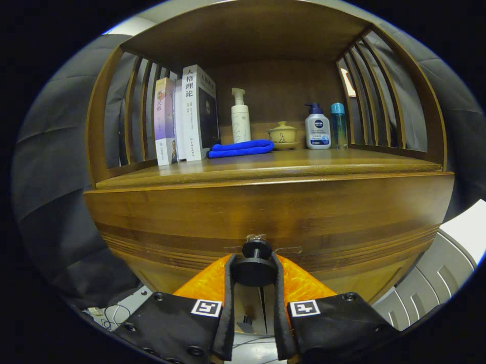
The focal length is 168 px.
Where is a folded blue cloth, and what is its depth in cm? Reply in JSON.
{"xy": [241, 149], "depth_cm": 32.9}
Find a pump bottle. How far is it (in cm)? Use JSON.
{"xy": [239, 116], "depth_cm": 36.1}
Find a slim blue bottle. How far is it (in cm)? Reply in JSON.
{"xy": [338, 124], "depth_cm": 36.1}
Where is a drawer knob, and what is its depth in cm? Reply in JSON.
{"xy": [254, 270], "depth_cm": 11.1}
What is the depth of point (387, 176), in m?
0.130
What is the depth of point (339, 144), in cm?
38.1
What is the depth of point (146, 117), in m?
0.295
